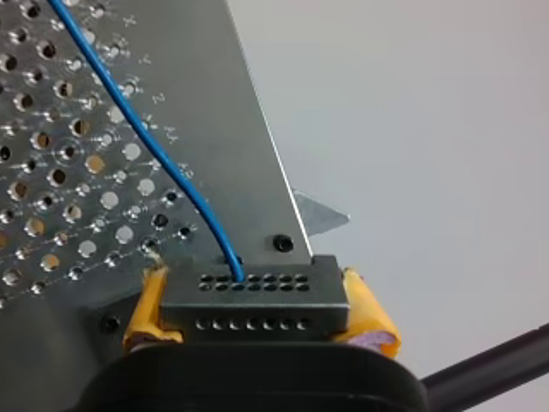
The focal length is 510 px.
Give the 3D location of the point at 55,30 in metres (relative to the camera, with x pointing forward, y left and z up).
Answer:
(0.251, 0.107, 0.086)

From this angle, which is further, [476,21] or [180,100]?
[476,21]

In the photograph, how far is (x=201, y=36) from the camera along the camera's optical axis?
26.7 cm

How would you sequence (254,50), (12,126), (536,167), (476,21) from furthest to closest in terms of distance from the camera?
(536,167) → (476,21) → (254,50) → (12,126)

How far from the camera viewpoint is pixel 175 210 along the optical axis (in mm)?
273

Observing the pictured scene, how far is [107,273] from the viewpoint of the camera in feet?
0.882

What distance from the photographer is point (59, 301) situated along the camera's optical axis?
26.5 centimetres

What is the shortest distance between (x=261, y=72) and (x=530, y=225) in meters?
0.208

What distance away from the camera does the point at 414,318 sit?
354mm

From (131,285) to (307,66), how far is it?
15.8 cm

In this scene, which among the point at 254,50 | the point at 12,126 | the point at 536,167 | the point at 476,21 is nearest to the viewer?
the point at 12,126

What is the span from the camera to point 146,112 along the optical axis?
0.265 m

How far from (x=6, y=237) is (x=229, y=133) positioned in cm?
12.6

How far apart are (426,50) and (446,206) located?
98 millimetres

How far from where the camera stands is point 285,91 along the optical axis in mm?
300

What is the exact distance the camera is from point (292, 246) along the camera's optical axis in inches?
11.24

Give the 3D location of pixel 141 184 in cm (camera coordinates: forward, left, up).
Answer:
(26.8, 7.0, 1.1)

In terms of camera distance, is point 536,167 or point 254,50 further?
point 536,167

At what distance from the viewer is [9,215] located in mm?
258

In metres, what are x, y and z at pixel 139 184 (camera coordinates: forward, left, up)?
(0.268, 0.071, 0.011)

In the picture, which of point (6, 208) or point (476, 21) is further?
point (476, 21)

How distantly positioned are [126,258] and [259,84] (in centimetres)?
12.2

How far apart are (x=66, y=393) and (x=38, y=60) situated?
0.174 metres
